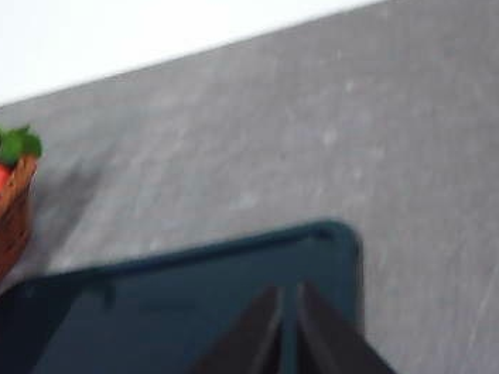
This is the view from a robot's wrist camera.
Q: In the left-right direction, how far is the tray at column 106, row 349 from the fingers?
A: Left by 108 mm.
Q: Tell me how far into the scene the tray at column 106, row 349 sits, measured from the camera.
A: 386 mm.
